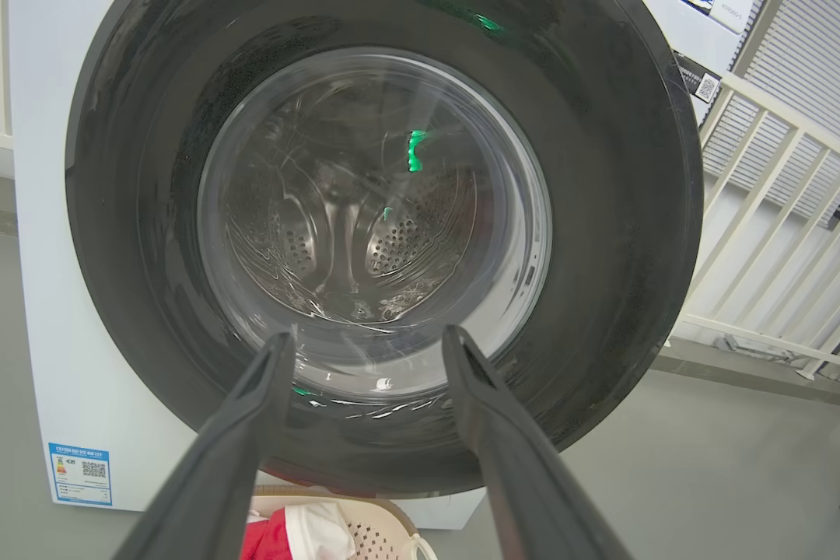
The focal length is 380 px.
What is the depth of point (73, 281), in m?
0.300
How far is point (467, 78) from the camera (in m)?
0.274
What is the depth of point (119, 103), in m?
0.234
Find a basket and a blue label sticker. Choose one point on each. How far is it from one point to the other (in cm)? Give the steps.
Basket: at (388, 539), depth ≈ 41.3 cm
Blue label sticker: at (80, 465), depth ≈ 40.0 cm
Difference across the image ≈ 34.7 cm
Depth difference = 41.3 − 40.0 = 1.3 cm
Straight-line distance = √(difference across the image² + depth difference²) = √(34.7² + 1.3²) = 34.7 cm
